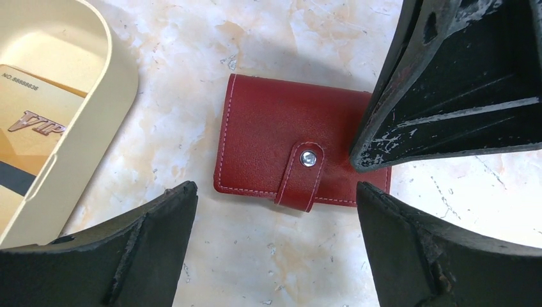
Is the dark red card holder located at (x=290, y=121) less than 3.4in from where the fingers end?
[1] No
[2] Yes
2

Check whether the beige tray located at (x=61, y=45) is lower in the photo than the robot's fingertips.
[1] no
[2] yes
1

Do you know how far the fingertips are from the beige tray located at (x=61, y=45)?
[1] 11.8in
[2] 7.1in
2

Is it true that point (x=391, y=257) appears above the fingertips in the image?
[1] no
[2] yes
1

